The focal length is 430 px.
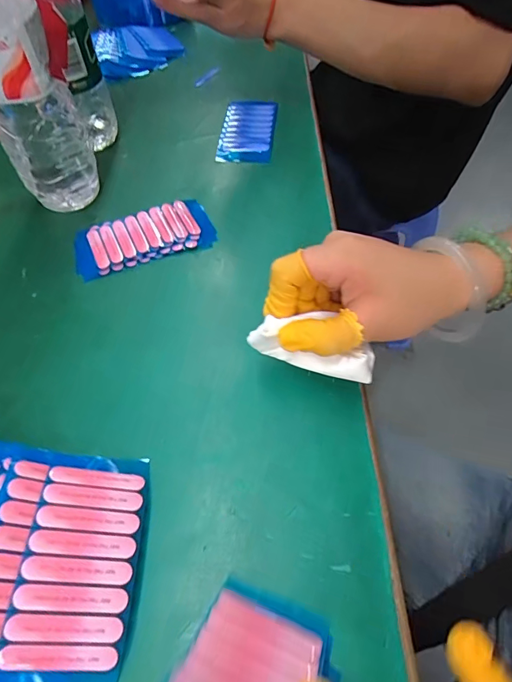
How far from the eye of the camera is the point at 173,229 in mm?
376

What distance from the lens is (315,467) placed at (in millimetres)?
260

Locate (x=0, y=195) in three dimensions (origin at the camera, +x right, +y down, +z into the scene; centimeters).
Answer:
(-25.8, -14.8, 42.4)

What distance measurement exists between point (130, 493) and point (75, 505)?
1.15 inches

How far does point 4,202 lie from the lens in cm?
41.6

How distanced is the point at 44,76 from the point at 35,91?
0.044ft

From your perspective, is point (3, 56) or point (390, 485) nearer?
point (3, 56)

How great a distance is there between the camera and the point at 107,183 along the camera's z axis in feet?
1.421

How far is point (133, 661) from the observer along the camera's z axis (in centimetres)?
20.8

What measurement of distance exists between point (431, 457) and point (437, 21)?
0.470 m

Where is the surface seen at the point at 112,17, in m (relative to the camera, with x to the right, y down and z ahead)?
(-0.227, -0.513, 0.659)

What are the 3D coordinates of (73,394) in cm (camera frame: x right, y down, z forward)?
(-12.6, 3.7, 29.3)

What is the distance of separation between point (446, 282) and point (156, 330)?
202mm

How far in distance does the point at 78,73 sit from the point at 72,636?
442 mm

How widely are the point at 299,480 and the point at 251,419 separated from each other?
0.049m

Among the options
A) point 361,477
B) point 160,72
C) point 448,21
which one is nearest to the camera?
point 361,477

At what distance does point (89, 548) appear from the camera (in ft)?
0.721

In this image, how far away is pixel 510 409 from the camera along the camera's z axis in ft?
2.656

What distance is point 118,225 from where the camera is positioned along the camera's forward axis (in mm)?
383

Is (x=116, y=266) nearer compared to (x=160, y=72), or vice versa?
(x=116, y=266)

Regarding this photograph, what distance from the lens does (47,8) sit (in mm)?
347

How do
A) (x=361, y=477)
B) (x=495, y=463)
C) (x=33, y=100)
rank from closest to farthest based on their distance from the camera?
(x=361, y=477) → (x=33, y=100) → (x=495, y=463)

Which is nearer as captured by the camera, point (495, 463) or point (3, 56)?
point (3, 56)
